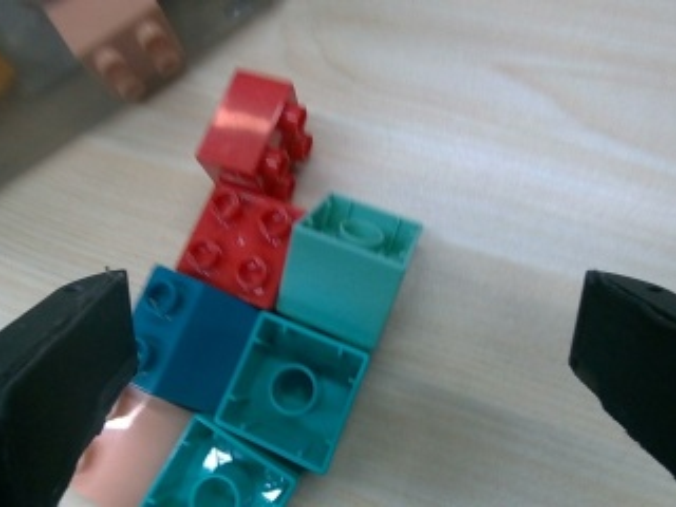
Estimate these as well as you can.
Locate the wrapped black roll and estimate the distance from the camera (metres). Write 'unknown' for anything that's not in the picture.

unknown

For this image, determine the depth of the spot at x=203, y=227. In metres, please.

~0.136 m

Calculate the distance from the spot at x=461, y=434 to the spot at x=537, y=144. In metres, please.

~0.098 m

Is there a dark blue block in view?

yes

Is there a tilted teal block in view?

yes

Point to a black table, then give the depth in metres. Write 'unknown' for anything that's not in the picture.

unknown

